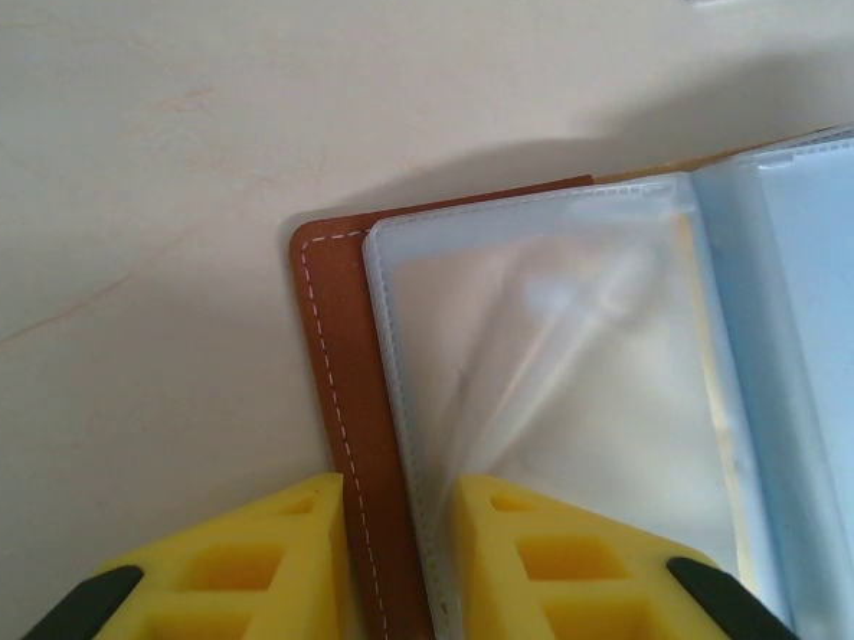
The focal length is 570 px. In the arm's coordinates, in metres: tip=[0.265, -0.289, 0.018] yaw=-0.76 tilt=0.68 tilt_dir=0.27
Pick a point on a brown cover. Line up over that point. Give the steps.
Brown cover: at (330, 280)
Going straight down, the gripper lands at: (403, 504)
Offset right in the image ≈ -0.013 m
Offset up in the image ≈ 0.036 m
Image right, in the arm's axes = (cos(yaw), sin(yaw)) = (cos(-0.76), sin(-0.76)) = (0.725, -0.689)
Image up, in the arm's axes = (-sin(yaw), cos(yaw)) = (0.689, 0.725)
Move = offset right × image right + offset up × image up = -0.013 × (0.725, -0.689) + 0.036 × (0.689, 0.725) = (0.015, 0.035) m
Goal = tip + move = (0.265, -0.289) + (0.015, 0.035) = (0.280, -0.254) m
Length of the move = √(0.015² + 0.035²) = 0.038 m
Already lined up (within 0.02 m)? 0.038 ≥ 0.02, so no
